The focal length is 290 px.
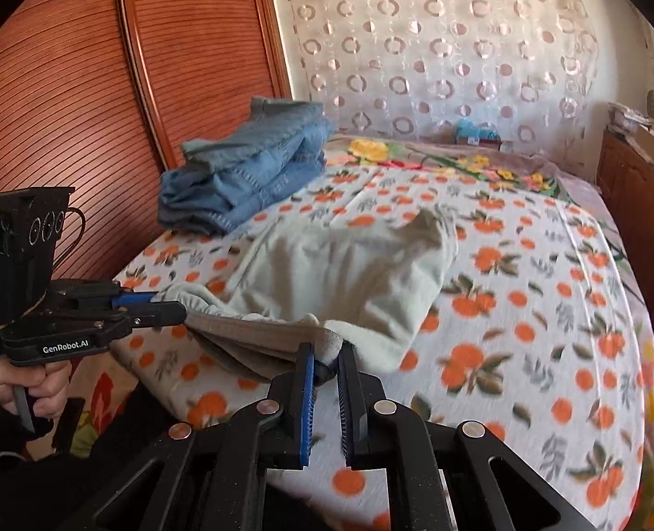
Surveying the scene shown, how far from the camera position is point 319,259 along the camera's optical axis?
29.0cm

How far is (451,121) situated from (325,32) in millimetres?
1160

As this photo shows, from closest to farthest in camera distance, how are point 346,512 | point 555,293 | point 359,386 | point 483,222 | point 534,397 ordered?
point 359,386 → point 346,512 → point 534,397 → point 555,293 → point 483,222

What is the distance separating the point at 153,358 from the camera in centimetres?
23.7

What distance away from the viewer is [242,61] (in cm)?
96.9

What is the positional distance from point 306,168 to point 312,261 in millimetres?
261

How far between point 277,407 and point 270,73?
146.4 cm

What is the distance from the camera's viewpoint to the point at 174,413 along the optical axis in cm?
19.8

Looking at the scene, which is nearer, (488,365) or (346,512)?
(346,512)

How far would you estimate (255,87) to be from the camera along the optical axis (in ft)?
3.596

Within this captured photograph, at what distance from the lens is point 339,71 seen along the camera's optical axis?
1824 millimetres

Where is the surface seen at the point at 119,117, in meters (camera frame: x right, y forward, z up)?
(-0.640, 0.626, 0.468)

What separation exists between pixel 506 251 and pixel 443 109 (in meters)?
1.908

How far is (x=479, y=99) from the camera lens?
5.061 feet

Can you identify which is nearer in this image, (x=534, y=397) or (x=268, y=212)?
(x=534, y=397)

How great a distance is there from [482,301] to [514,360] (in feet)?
0.221

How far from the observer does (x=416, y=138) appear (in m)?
1.930

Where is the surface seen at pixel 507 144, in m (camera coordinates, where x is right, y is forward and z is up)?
(1.275, 1.610, 0.872)

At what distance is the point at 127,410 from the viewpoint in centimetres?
21.6

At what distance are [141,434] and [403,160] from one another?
1.267 m

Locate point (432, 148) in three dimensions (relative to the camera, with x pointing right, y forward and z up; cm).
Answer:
(51.5, 126.0, 57.9)

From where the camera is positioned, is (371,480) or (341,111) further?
(341,111)

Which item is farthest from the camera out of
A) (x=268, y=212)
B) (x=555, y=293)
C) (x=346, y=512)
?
(x=268, y=212)
